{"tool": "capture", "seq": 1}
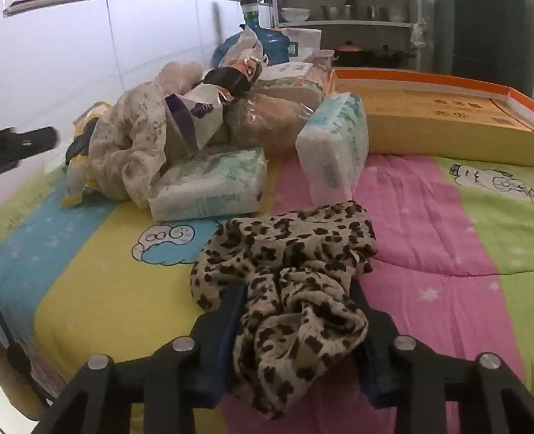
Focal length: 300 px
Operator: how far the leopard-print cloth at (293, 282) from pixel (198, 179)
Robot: 4.4in
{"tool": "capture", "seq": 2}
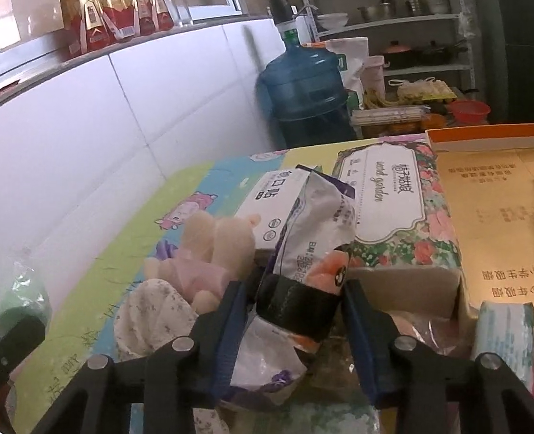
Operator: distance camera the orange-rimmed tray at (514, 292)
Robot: 5.1in
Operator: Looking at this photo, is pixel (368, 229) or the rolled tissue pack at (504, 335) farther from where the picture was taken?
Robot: Pixel (368, 229)
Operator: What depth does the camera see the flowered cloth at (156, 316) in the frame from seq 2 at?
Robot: 5.1in
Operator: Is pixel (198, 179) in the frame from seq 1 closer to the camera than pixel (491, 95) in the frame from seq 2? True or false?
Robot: True
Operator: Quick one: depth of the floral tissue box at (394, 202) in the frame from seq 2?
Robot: 6.3in
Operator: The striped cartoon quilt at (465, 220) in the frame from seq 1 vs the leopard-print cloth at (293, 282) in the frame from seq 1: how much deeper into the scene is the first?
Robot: 2.1in
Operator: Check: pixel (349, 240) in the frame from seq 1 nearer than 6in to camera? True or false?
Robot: True
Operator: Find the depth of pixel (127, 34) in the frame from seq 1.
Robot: 20.5in
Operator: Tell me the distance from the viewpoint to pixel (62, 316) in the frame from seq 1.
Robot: 5.2in
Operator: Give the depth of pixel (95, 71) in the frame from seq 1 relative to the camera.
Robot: 18.1in
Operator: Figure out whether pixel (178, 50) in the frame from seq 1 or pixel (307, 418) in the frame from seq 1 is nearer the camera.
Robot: Pixel (307, 418) in the frame from seq 1
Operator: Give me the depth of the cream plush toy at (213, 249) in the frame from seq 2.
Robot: 5.9in
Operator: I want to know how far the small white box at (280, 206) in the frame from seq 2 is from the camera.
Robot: 7.1in
